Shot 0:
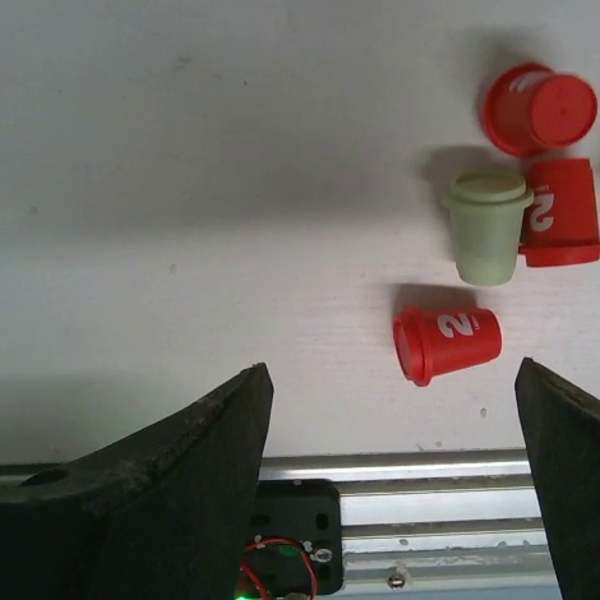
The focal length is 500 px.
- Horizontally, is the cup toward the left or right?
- right
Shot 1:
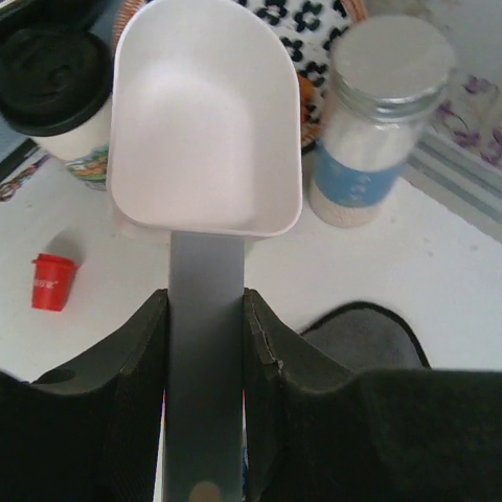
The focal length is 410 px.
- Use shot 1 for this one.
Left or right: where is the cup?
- left
